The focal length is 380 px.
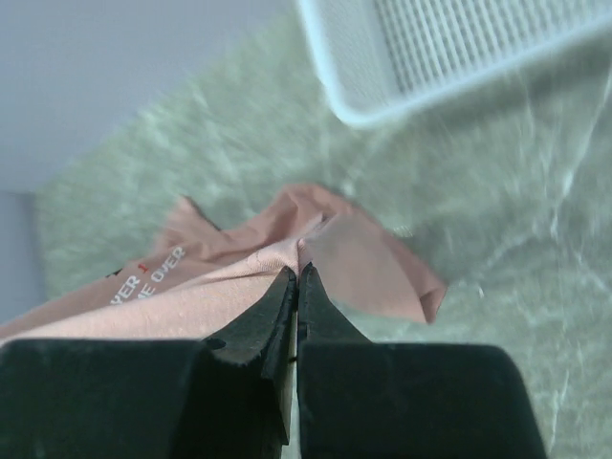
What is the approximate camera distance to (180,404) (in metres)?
0.031

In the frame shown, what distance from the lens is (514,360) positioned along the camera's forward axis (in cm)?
36.5

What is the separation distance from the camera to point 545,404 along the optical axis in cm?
35.2

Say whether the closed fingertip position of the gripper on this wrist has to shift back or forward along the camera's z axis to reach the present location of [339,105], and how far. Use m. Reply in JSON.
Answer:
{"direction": "forward", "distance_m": 0.197}

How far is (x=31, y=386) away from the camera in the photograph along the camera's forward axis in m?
0.031

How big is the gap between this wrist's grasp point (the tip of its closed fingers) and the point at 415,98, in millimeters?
225

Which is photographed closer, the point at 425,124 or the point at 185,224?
the point at 425,124

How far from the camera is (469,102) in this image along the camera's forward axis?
0.391 metres

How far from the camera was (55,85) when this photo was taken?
554 mm

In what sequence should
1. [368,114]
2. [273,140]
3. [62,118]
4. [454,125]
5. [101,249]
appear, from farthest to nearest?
1. [101,249]
2. [62,118]
3. [273,140]
4. [454,125]
5. [368,114]

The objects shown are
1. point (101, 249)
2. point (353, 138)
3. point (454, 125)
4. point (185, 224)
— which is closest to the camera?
point (454, 125)

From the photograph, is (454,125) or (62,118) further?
(62,118)

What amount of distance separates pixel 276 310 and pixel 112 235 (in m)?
0.691

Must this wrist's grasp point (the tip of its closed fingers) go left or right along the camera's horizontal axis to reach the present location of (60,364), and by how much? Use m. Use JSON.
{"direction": "left", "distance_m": 0.017}

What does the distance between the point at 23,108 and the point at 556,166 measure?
28.94 inches

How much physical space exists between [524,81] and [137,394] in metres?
0.432

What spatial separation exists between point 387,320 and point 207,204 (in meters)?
0.319

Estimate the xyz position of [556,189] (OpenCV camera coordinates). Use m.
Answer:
(0.229, -0.036, 0.352)

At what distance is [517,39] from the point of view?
1.200ft

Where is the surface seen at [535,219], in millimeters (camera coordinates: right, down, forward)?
(214, -8, 359)

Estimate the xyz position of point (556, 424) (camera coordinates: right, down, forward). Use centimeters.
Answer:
(22.6, 18.3, 34.7)

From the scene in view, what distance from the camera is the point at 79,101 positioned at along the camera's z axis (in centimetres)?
60.0

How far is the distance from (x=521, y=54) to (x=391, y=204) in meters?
0.196

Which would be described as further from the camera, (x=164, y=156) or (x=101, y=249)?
(x=101, y=249)

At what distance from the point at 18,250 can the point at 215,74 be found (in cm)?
64.2

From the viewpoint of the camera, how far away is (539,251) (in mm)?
357

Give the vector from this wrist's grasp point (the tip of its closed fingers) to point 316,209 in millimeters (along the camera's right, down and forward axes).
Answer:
(9, -41, 325)
